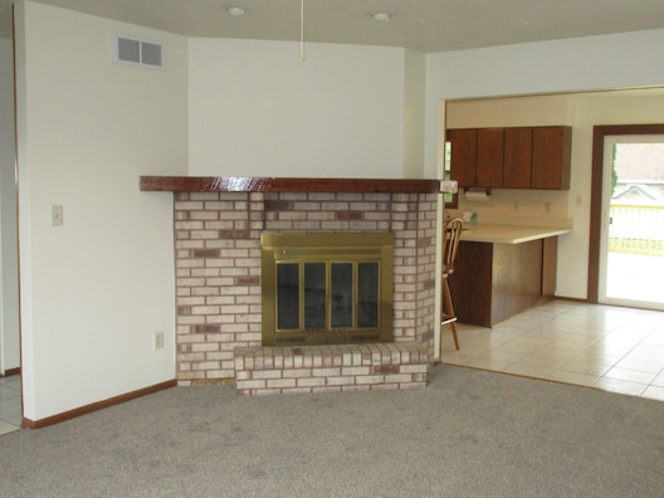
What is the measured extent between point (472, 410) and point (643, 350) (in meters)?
2.21

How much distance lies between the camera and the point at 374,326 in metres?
4.46

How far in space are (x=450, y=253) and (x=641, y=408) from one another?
1960mm

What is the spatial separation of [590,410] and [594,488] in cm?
103

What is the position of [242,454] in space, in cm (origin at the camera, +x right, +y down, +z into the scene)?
(-45, 103, 324)

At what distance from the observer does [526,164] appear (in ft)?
23.2

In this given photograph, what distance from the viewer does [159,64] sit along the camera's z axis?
4.01 metres

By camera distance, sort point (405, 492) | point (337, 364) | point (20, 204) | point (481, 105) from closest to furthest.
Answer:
point (405, 492) → point (20, 204) → point (337, 364) → point (481, 105)

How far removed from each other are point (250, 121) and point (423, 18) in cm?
135

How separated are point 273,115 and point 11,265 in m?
2.19

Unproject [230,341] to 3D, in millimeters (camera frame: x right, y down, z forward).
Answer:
(-678, 619, 4328)

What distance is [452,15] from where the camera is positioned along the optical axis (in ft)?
11.4

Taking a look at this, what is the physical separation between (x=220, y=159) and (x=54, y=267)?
4.09ft

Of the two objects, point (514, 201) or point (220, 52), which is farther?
point (514, 201)

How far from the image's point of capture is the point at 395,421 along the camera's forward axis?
367 centimetres

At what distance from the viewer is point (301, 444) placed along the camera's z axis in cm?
335

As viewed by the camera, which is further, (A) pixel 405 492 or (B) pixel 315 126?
(B) pixel 315 126

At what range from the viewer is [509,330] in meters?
5.93

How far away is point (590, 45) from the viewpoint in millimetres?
3921

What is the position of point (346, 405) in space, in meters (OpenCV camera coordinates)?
(0.09, 0.95, 3.92)

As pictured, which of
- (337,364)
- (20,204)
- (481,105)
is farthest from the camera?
(481,105)

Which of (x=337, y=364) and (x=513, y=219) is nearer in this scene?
(x=337, y=364)

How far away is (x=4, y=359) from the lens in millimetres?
4620
